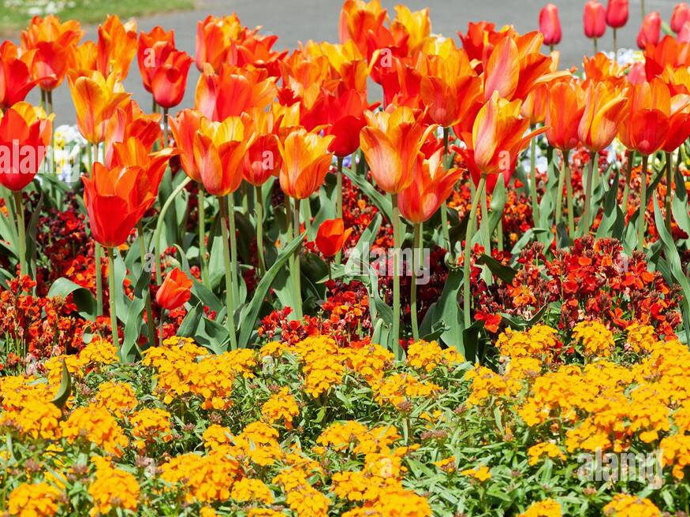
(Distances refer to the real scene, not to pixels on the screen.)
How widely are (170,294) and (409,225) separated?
1087 mm

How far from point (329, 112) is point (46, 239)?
131cm

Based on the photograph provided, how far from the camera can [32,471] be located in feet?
9.31

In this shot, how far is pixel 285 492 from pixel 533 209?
6.41 feet

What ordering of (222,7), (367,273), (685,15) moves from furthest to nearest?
(222,7) > (685,15) > (367,273)

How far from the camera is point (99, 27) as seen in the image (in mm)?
4785

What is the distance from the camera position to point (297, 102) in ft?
13.4

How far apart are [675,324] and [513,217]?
1057 millimetres

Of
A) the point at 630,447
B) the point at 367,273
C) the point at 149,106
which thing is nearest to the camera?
the point at 630,447

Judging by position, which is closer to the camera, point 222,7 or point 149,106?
point 149,106

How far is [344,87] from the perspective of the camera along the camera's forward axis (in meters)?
4.12

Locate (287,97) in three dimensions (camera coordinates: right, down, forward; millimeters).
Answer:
(-183, -512, 4241)

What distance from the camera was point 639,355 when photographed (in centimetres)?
371

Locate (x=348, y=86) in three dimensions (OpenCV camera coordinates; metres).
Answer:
(0.01, -0.55, 4.26)

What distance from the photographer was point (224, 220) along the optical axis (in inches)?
149

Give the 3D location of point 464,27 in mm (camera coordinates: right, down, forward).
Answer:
(1176, -2268, 13040)

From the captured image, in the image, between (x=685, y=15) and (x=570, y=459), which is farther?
(x=685, y=15)

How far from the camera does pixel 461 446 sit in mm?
3216

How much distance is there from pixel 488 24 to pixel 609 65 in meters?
0.53

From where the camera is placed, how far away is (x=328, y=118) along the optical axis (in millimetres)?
4023

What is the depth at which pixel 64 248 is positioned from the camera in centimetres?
446

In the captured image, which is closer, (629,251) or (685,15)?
(629,251)

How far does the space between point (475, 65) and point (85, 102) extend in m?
1.32
